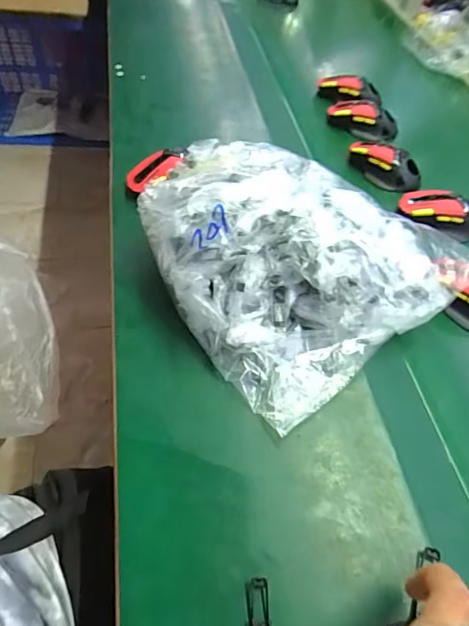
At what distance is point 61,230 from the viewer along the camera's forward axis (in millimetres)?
1581

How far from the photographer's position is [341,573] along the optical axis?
13.47 inches

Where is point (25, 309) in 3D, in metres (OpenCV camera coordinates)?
(-0.382, -0.007, 0.800)

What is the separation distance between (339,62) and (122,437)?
1216 mm

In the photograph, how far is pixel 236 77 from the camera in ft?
2.631

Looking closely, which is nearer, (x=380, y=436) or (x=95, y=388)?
(x=380, y=436)

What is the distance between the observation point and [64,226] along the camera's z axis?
157.9cm

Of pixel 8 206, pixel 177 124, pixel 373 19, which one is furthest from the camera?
pixel 8 206

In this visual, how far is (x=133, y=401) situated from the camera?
418 mm

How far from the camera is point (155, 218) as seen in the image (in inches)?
18.50

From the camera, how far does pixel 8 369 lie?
0.729 metres

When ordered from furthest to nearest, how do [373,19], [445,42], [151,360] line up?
[373,19]
[445,42]
[151,360]

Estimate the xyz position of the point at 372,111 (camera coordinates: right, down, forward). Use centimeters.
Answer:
(21.6, -31.4, 68.4)

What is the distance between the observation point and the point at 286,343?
438 mm

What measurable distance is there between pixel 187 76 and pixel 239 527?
2.508 feet

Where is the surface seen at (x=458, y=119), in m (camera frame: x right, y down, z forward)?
(0.492, -0.423, 0.959)

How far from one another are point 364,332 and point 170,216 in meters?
0.229

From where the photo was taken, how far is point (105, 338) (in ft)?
4.087

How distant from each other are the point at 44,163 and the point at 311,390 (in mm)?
1581

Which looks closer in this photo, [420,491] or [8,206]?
[420,491]

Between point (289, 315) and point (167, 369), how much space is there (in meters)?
0.142

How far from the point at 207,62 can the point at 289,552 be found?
2.606 feet
